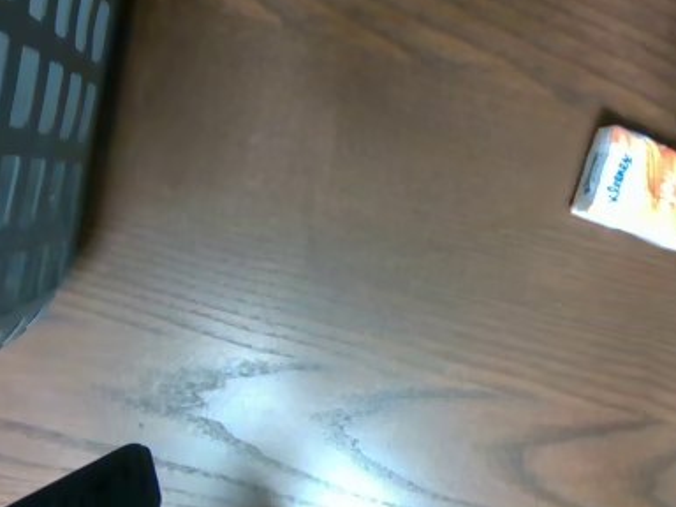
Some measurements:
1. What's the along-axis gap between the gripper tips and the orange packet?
23.5 centimetres
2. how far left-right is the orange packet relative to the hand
Right by 12.2 centimetres
